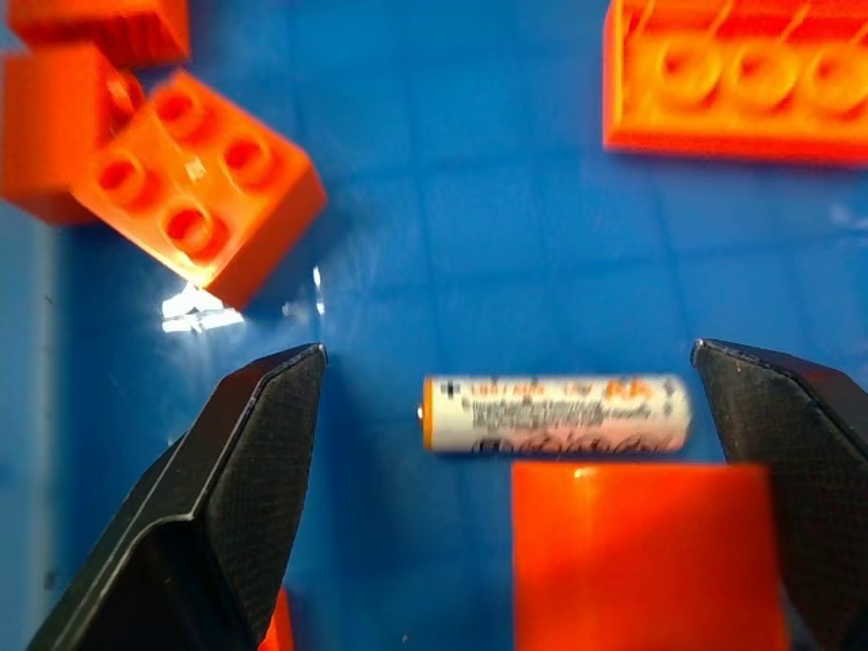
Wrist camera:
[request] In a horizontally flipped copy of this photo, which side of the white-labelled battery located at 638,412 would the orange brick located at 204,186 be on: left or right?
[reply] right
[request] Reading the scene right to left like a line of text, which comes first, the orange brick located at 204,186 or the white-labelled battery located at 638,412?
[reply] the white-labelled battery
